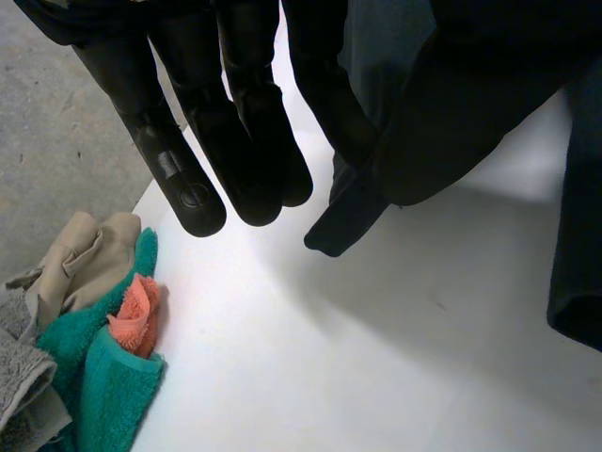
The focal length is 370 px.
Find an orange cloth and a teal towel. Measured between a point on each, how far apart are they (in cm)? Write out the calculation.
Orange cloth: pixel (136, 315), depth ≈ 26.1 cm
Teal towel: pixel (104, 378), depth ≈ 23.5 cm
Difference across the image ≈ 3.5 cm
Depth difference = 26.1 - 23.5 = 2.6 cm
Straight-line distance = sqrt(difference across the image^2 + depth difference^2) = sqrt(3.5^2 + 2.6^2) = 4.4 cm
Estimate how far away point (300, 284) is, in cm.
19.7
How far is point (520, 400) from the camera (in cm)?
11.2
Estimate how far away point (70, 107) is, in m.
0.49
